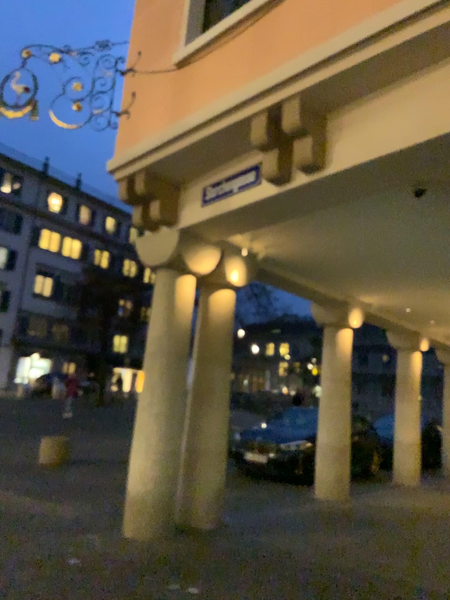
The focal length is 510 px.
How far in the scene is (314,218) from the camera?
4.52 m

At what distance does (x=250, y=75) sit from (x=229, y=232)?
1.50 meters

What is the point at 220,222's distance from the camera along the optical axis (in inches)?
189

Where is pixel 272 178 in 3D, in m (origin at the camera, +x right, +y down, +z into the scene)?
(0.37, -0.90, 3.96)

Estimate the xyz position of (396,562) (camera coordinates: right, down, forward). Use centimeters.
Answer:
(149, 233, 440)

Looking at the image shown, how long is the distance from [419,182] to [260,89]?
1353 mm

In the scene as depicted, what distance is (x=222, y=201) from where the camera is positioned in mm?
4598

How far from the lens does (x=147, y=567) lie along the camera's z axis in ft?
13.0

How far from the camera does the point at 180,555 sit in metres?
4.34

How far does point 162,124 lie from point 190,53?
2.27 ft

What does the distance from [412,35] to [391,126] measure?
1.81 ft

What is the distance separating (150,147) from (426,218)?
261 centimetres

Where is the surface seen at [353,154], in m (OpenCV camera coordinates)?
(0.89, -0.95, 3.48)

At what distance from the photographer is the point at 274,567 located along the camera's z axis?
4.15 m

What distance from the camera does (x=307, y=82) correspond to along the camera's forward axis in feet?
11.2

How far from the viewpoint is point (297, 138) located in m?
3.71

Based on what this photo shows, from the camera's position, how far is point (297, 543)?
477cm
